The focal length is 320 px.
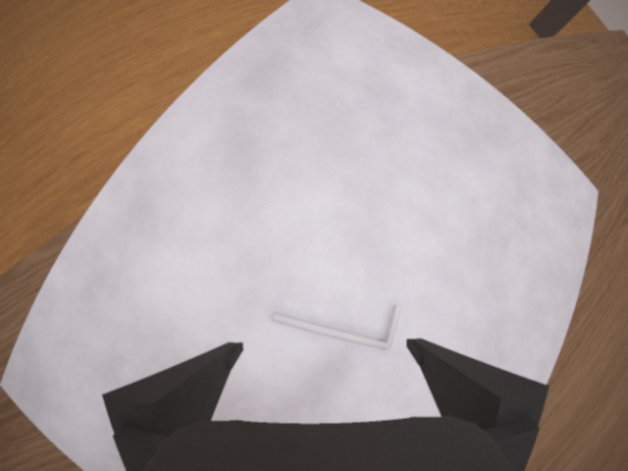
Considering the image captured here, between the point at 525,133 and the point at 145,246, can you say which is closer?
the point at 145,246

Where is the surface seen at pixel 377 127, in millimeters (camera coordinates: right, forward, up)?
(53, 253, 91)

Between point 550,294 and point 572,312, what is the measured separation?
0.044 metres

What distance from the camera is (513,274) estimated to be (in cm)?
24.5

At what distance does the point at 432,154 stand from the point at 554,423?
1.010 ft

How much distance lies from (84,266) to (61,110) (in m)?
1.352

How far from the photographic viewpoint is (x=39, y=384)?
6.77 inches

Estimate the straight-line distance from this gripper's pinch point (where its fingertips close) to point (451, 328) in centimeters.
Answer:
13.7

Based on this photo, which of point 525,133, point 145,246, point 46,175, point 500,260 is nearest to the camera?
point 145,246

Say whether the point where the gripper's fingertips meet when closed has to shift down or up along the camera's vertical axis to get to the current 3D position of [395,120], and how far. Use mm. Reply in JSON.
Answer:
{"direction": "up", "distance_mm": 151}

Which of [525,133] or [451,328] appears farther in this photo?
[525,133]

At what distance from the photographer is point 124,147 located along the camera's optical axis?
101.6 cm

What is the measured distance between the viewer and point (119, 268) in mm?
203

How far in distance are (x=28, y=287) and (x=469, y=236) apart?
37.4 centimetres

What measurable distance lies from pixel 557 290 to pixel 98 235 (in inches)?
16.26

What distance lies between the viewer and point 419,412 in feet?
0.693

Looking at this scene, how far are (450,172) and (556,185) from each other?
0.148 meters

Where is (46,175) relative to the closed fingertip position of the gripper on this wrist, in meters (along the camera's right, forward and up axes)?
(-1.078, 0.807, 0.293)

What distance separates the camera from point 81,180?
96.9 cm

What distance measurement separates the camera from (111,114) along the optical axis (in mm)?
1033

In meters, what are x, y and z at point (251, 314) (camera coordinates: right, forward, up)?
(-0.043, 0.211, -0.054)

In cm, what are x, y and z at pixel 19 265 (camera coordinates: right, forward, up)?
(-25.3, 19.0, -2.6)

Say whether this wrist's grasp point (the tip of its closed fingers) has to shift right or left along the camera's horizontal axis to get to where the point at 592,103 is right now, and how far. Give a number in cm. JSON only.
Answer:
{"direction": "right", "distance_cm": 42.7}

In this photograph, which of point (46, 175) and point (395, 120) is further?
point (46, 175)

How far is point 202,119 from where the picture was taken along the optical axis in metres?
0.234

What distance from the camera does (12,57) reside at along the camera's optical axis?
1.014m

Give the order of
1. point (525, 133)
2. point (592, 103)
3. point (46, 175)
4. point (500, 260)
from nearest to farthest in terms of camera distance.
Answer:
point (500, 260) → point (525, 133) → point (592, 103) → point (46, 175)
